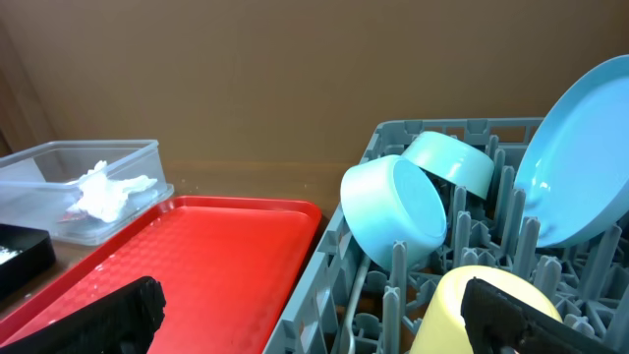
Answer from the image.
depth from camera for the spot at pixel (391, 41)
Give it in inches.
20.8 inches

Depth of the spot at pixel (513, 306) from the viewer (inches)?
2.9 inches

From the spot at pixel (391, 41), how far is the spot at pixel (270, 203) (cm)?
33.2 centimeters

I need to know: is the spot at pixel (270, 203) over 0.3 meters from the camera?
yes

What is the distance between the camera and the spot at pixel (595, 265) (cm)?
27.0 centimeters

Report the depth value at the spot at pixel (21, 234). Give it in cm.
45.6 centimeters

